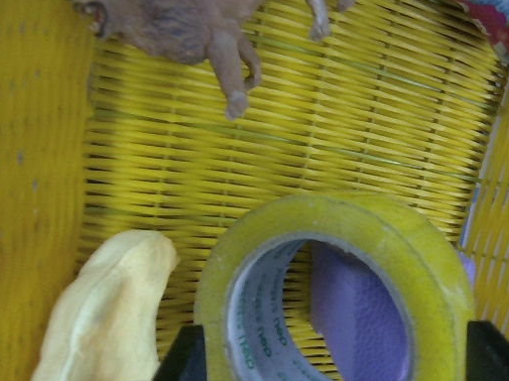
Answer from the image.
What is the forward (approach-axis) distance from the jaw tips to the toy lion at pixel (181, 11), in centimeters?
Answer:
2.2
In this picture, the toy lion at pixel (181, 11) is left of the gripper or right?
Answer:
left
